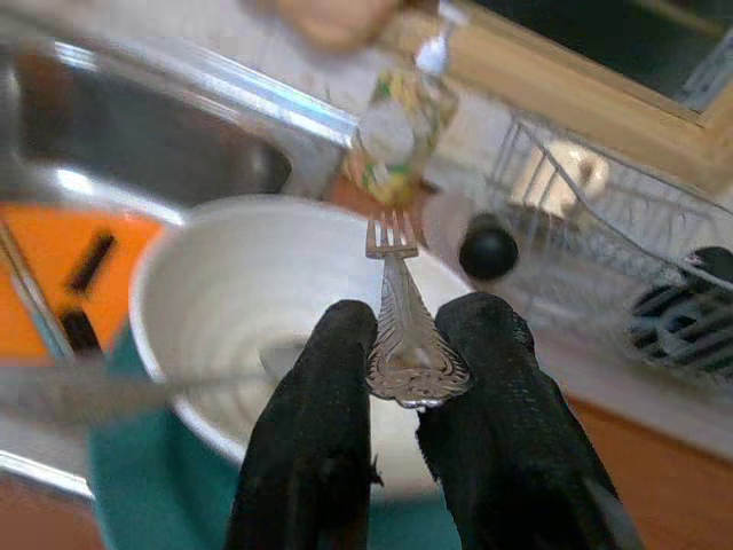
Q: Length of the straight line joining the surface at (152, 473) and the surface at (553, 437) in cm? Just the number.
A: 16.0
Q: Length of the straight line joining the surface at (339, 174) and the surface at (312, 292) in cm? Just the number.
A: 26.2
Q: Length of the straight line joining the surface at (497, 268) and the surface at (296, 146) in cm? Just the number.
A: 26.4
Q: What's the distance from my viewpoint to the surface at (171, 242) in cm? Just the number.
A: 19.6
Q: Which one is more distant from the lens: the surface at (497, 268) or the surface at (152, 473)?
A: surface at (497, 268)
Q: Depth check: which is nearer the camera, the surface at (339, 174) or the surface at (312, 292)?
A: surface at (312, 292)
